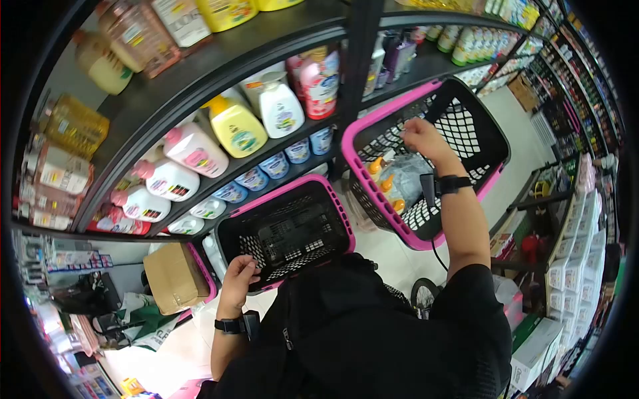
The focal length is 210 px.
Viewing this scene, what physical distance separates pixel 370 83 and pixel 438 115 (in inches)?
14.10

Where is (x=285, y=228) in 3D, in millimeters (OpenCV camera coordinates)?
(-214, 199, 1240)

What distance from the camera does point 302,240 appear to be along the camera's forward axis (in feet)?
4.150

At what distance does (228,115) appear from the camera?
1.267 feet

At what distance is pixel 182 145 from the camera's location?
360mm

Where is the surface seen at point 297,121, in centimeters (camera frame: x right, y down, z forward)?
(-6.3, -20.7, 54.0)

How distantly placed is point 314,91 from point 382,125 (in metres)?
0.258

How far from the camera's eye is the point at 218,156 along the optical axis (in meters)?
0.504

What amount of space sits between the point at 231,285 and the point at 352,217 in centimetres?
99.4

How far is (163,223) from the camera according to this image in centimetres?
54.5

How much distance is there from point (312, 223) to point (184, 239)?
76.2cm

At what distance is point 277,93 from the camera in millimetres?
411

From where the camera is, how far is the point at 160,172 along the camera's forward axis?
39.2 centimetres

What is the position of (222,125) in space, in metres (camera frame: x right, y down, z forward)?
(-0.215, -0.156, 0.395)

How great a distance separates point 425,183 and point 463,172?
0.086 meters

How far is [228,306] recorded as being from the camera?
0.353 metres

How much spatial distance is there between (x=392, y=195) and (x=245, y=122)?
68.5 cm

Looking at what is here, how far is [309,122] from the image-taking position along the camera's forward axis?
583mm
